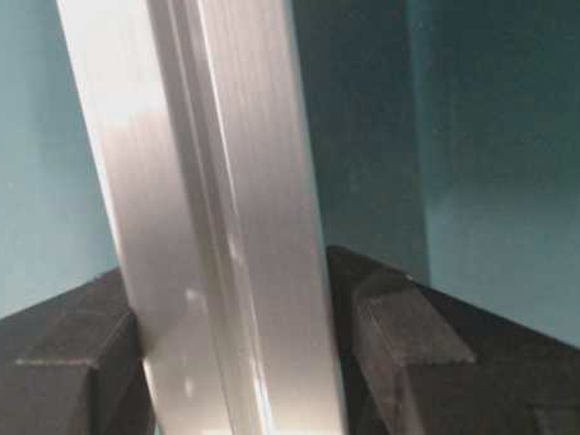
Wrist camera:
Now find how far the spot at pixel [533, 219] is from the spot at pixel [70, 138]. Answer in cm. 9.5cm
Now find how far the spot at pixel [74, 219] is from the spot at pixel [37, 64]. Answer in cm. 3.3cm
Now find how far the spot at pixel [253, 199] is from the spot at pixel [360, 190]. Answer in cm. 5.7cm
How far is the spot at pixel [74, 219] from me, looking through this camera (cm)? 17.2cm
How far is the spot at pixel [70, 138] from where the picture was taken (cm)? 16.5cm
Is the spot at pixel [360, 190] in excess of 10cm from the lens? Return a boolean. true
